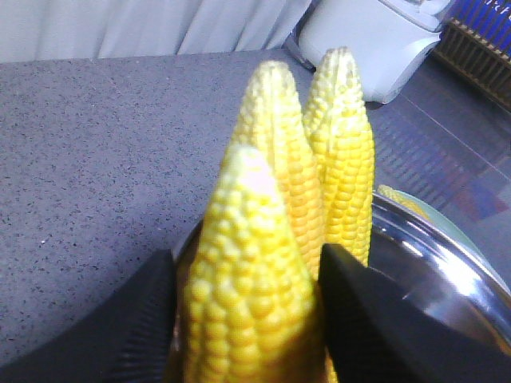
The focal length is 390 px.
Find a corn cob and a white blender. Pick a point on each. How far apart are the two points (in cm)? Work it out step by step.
Corn cob: pixel (252, 314), depth ≈ 9.3 cm
White blender: pixel (389, 35), depth ≈ 64.3 cm
Gap in the image plane ≈ 35.1 cm
Depth gap = 64.3 − 9.3 = 55.0 cm
Total distance = √(gap in the image plane² + depth gap²) = √(35.1² + 55.0²) = 65.2 cm
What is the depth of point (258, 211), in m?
0.096
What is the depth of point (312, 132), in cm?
17.8
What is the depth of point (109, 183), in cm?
34.5
